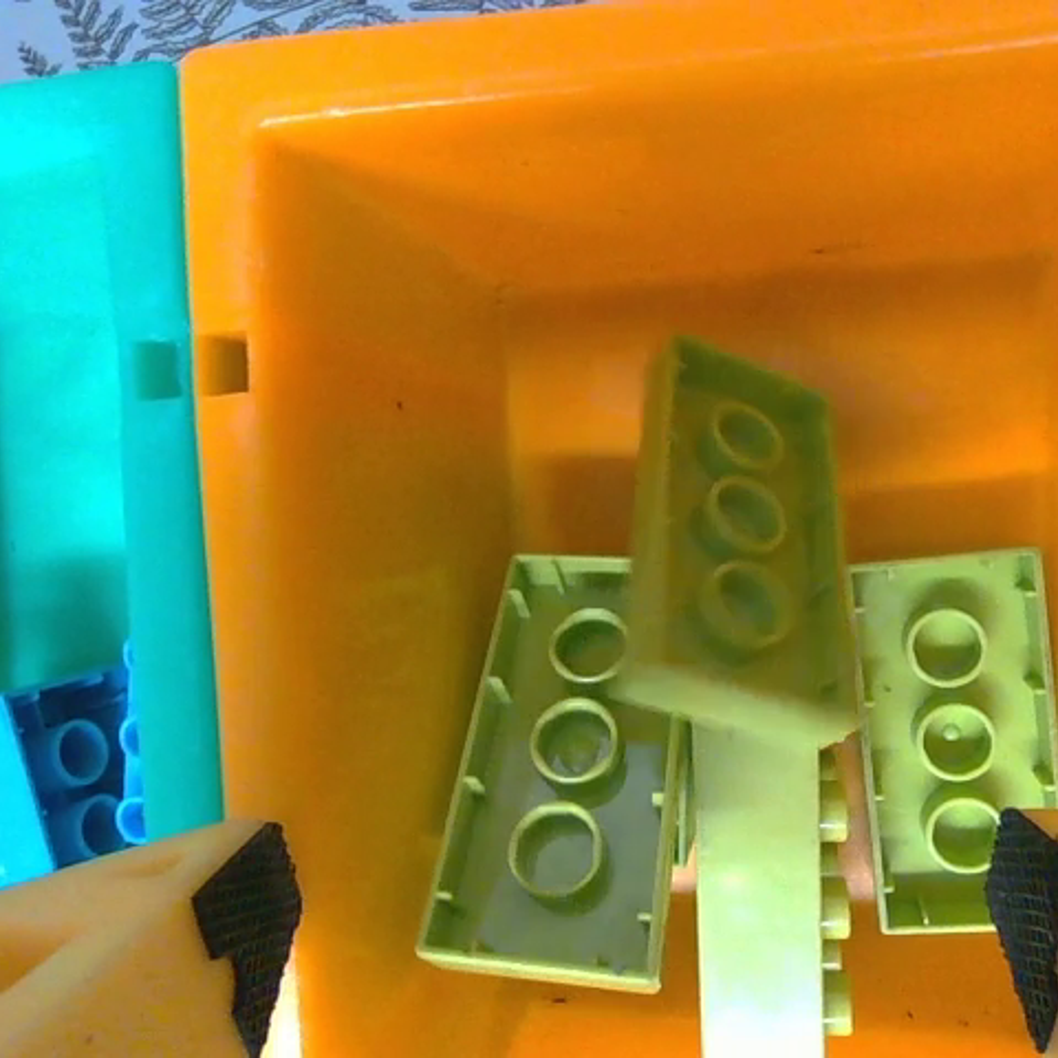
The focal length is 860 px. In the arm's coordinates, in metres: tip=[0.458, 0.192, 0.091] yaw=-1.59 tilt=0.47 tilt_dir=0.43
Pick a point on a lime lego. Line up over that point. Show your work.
Lime lego: pixel (741, 541)
Going straight down, the gripper lands at: (685, 774)
Error right in the picture ~ 0.009 m
Error up in the picture ~ 0.033 m
Picture right, in the arm's axes = (cos(yaw), sin(yaw)) = (cos(-1.59), sin(-1.59)) = (-0.019, -1.000)
Picture up, in the arm's axes = (-sin(yaw), cos(yaw)) = (1.000, -0.019)
Move = error right * picture right + error up * picture up = 0.009 * (-0.019, -1.000) + 0.033 * (1.000, -0.019) = (0.033, -0.010) m
Goal = tip + move = (0.458, 0.192) + (0.033, -0.010) = (0.491, 0.182) m
Length of the move = sqrt(0.033**2 + (-0.010)**2) = 0.034 m
Lined up already (within 0.02 m)? 0.034 >= 0.02, so no
